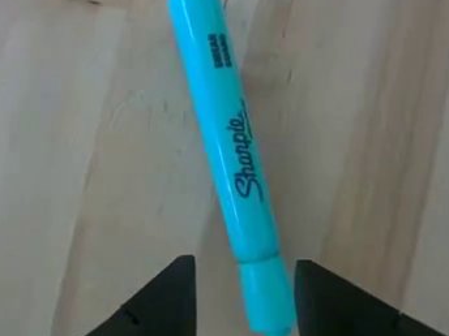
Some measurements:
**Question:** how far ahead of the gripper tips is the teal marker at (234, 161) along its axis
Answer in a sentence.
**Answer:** The teal marker at (234, 161) lies ahead of the gripper tips, along the gripper axis, by 3.4cm.

